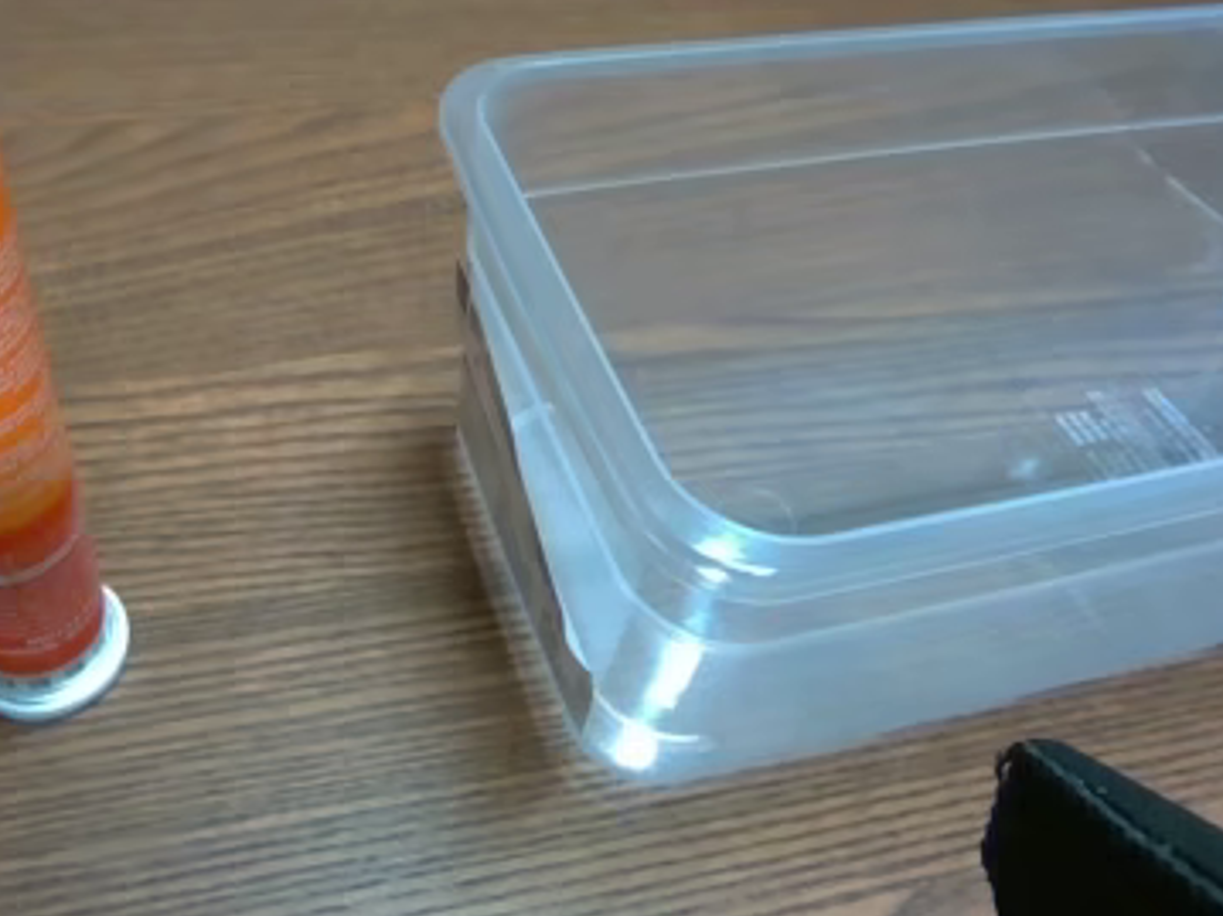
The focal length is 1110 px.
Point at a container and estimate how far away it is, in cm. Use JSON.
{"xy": [993, 352], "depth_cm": 33.2}
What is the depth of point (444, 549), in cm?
26.7
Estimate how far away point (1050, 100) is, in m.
0.294
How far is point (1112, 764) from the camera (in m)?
0.245
